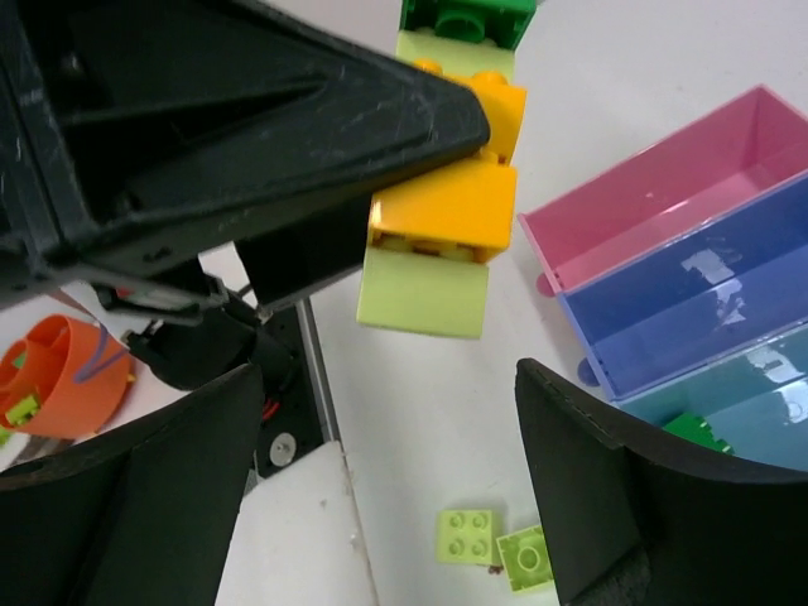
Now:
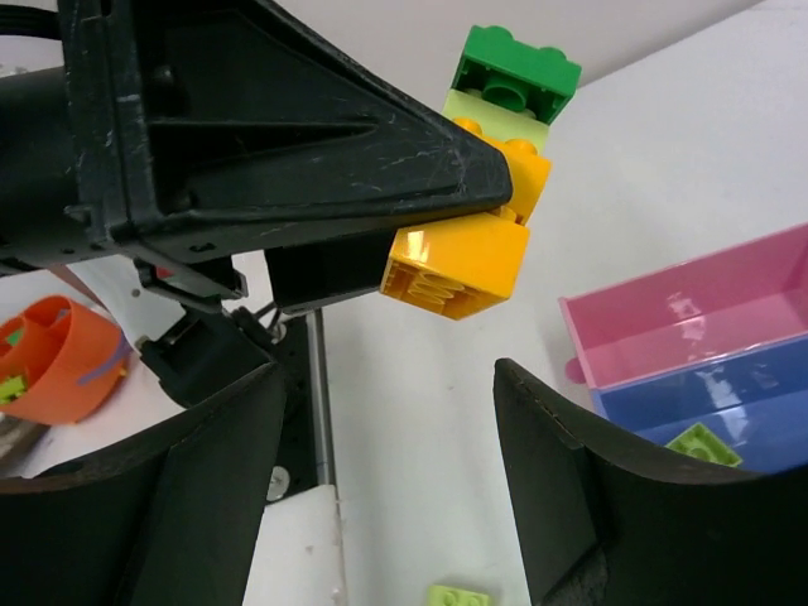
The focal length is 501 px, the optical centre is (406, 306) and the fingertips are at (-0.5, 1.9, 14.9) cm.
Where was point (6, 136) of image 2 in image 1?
out of view
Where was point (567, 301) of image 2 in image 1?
[526, 216]
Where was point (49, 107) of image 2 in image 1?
out of view
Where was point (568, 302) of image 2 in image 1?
[527, 217]
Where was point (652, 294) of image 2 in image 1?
[612, 192]
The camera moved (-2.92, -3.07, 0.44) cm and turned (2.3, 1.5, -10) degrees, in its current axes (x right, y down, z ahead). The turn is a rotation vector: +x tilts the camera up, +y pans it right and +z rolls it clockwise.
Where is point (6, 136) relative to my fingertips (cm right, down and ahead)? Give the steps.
Same point in image 1: out of view, so can't triangulate
Depth ≈ 12.9 cm
Right of the camera = (x - centre x) × depth / focal length = (6 - 406) × 12.9 / 501 = -10.3 cm
Down from the camera = (y - centre y) × depth / focal length = (136 - 306) × 12.9 / 501 = -4.4 cm
Offset = (right, down, depth) - fingertips = (-10.3, -4.4, 12.9) - (-0.5, 1.9, 14.9) = (-9.8, -6.3, -2.0) cm
Between the fingers? no
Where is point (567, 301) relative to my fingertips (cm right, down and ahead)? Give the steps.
Same point in image 1: (526, 216)
Lens distortion: small
Corrected for the turn = (526, 216) rotated by (-2.3, -1.5, 10) degrees = (524, 258)
Disparity in x = 524 - 567 = -43 px
Pixels from centre = 524 - 406 = 118 px
Depth = (focal length × move right - pixels from centre × move ahead) / disparity = (501 × (-2.92) - 118 × 0.44) / (-43) = (-1462.92 - 51.92) / (-43) = -1514.84 / (-43) = 35.2 cm
Right of the camera = (x - centre x) × depth / focal length = (567 - 406) × 35.2 / 501 = 11.3 cm
Down from the camera = (y - centre y) × depth / focal length = (301 - 306) × 35.2 / 501 = -0.4 cm
Offset = (right, down, depth) - fingertips = (11.3, -0.4, 35.2) - (-0.5, 1.9, 14.9) = (11.8, -2.3, 20.3) cm
Between the fingers? no
